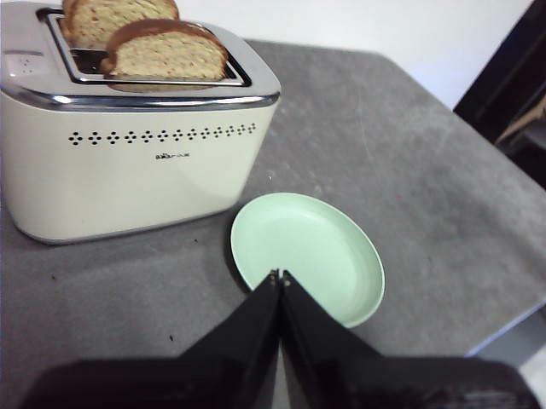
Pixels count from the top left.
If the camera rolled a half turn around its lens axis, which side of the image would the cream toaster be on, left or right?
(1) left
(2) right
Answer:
(2) right
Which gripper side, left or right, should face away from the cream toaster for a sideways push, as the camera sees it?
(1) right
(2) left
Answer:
(1) right
